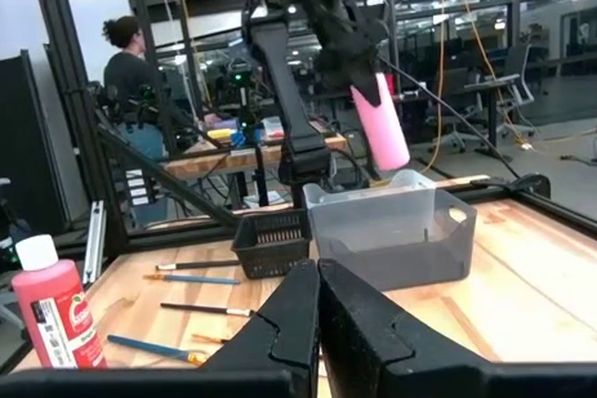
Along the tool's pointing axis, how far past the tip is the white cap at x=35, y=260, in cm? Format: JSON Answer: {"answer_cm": 18.5}
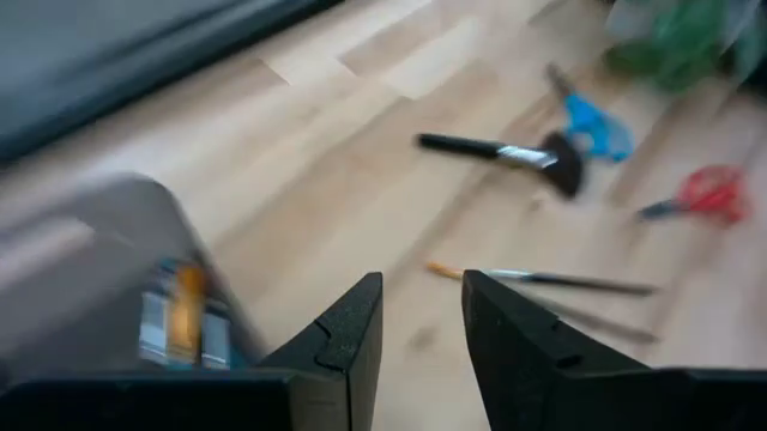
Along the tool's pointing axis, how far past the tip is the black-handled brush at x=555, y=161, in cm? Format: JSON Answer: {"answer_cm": 23.1}
